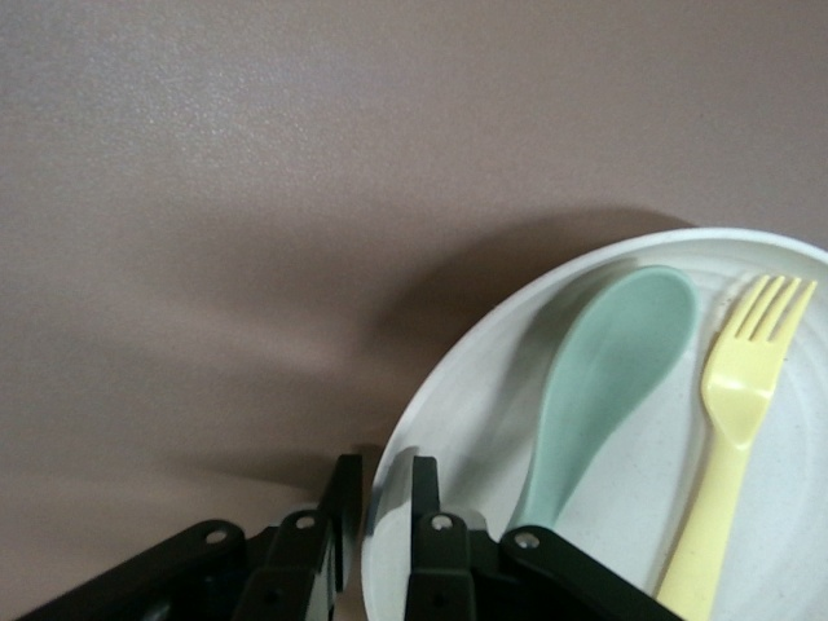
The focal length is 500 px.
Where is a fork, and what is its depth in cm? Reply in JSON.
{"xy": [738, 414], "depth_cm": 17.4}
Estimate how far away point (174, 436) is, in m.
0.157
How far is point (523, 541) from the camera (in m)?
0.111
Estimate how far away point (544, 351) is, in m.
0.167
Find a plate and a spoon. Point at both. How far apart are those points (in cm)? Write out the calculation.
Plate: pixel (479, 401), depth ≈ 16.9 cm
Spoon: pixel (608, 375), depth ≈ 16.2 cm
Offset in the image plane ≈ 4.2 cm
Depth offset = 16.9 − 16.2 = 0.7 cm
Straight-line distance = √(offset in the image plane² + depth offset²) = √(4.2² + 0.7²) = 4.3 cm
